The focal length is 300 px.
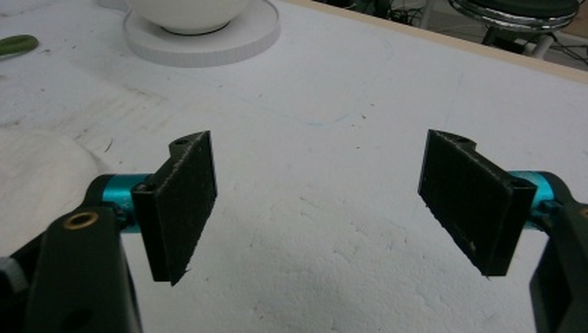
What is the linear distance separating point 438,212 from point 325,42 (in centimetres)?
26.9

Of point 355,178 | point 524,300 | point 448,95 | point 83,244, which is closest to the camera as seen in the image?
point 83,244

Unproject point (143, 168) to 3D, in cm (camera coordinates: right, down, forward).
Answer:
(-9.9, 0.2, 19.9)

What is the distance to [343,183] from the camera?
0.194m

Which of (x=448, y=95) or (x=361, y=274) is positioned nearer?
(x=361, y=274)

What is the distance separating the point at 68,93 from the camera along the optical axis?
0.826ft

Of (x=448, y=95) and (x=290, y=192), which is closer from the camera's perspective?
(x=290, y=192)

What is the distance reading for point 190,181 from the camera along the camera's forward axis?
8.9cm

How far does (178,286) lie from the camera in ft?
0.487

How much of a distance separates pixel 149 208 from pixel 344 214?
0.126 meters

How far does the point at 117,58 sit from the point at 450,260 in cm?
32.5

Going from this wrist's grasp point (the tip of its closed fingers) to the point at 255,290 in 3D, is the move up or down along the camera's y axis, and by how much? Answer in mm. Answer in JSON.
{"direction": "down", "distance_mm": 55}

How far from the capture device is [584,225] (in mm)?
64

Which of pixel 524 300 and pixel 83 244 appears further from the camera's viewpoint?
pixel 524 300

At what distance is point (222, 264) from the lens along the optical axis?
0.157m

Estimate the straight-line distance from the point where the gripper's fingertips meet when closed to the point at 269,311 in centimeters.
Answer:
7.2

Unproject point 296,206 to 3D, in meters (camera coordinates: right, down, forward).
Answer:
(0.002, 0.024, 0.182)

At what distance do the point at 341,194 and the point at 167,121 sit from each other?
0.472ft

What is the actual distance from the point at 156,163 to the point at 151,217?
0.142 metres

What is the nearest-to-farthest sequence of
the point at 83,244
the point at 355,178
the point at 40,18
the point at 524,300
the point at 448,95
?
1. the point at 83,244
2. the point at 524,300
3. the point at 355,178
4. the point at 448,95
5. the point at 40,18

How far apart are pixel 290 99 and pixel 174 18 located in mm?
132

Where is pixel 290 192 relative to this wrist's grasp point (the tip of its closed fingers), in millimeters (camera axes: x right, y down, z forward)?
(-11, 10, 77)

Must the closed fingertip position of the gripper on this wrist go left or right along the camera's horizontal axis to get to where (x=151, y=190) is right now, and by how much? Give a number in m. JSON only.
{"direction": "left", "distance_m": 0.043}

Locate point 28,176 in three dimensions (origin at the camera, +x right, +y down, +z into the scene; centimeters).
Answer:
(-17.0, 0.7, 19.1)

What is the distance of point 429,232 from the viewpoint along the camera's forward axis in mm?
172

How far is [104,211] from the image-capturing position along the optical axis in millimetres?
71

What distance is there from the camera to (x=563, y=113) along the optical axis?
0.250 metres
